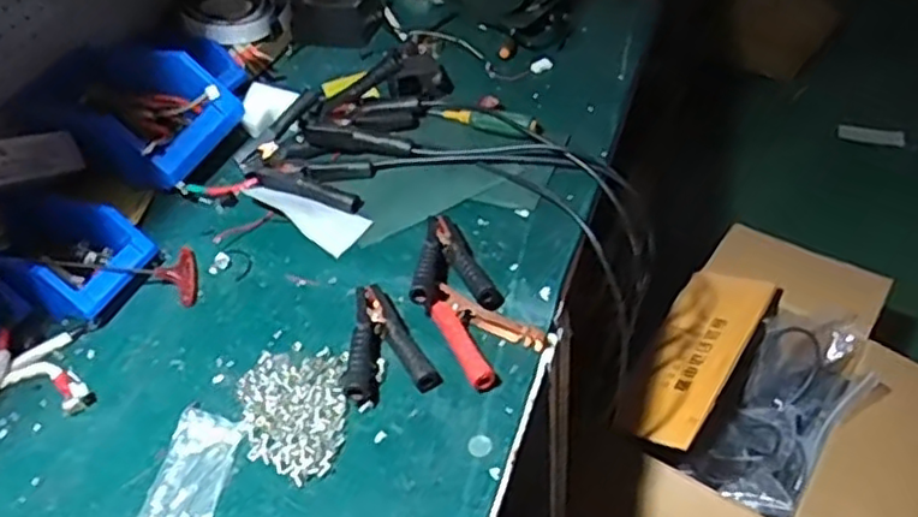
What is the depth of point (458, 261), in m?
0.789
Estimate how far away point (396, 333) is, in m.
0.725
